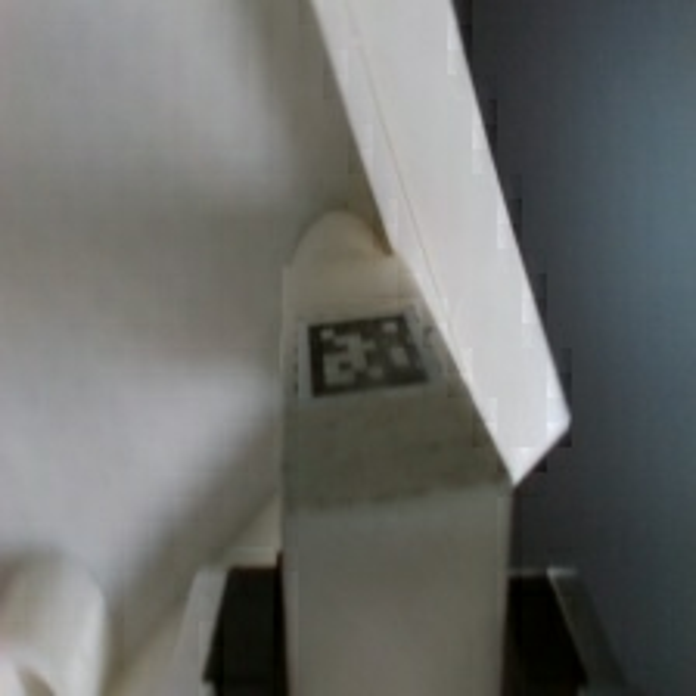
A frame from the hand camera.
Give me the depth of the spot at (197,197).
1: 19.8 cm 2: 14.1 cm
2
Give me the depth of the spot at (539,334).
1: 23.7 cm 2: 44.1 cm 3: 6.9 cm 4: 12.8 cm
4
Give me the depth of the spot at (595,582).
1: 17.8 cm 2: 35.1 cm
1
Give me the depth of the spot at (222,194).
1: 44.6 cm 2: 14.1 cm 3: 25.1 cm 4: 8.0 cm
2
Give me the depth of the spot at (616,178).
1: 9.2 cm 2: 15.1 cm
2
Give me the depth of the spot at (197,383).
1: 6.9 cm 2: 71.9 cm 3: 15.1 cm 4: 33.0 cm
3
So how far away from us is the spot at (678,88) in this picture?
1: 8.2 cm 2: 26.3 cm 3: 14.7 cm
3
